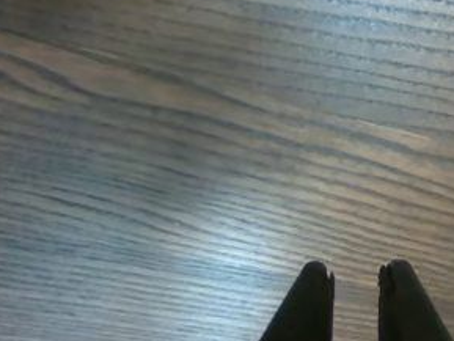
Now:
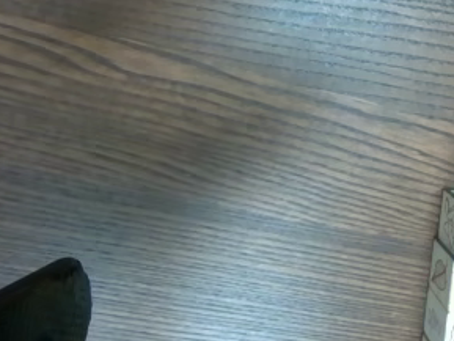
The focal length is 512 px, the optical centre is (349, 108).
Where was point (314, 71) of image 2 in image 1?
[349, 96]
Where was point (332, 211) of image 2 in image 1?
[361, 267]
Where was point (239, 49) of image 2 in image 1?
[247, 65]
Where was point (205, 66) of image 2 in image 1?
[198, 87]
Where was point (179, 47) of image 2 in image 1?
[163, 61]
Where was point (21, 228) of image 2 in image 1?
out of view
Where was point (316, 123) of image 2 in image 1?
[347, 162]
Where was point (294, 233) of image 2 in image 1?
hidden
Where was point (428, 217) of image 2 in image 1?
out of view
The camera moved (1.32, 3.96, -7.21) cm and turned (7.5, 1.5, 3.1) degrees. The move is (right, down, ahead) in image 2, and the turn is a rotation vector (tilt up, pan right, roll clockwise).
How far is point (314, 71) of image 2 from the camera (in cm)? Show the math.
Match in image 1: (349, 96)
Lens distortion: small
Corrected for the turn = (349, 96) rotated by (-7.5, -1.5, -3.1) degrees = (337, 164)
Disparity in y = 164 - 71 = 93 px
Pixels from centre = 164 - 108 = 56 px
Depth = (focal length * move down - pixels from centre * move ahead) / disparity = (512 * 3.96 - 56 * (-7.21)) / 93 = (2027.52 - (-403.76)) / 93 = 2431.28 / 93 = 26.1 cm
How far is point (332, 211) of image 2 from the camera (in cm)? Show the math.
Match in image 1: (361, 267)
Lens distortion: small
Corrected for the turn = (361, 267) rotated by (-7.5, -1.5, -3.1) degrees = (359, 343)
Disparity in y = 343 - 211 = 132 px
Pixels from centre = 343 - 108 = 235 px
Depth = (focal length * move down - pixels from centre * move ahead) / disparity = (512 * 3.96 - 235 * (-7.21)) / 132 = (2027.52 - (-1694.35)) / 132 = 3721.87 / 132 = 28.2 cm
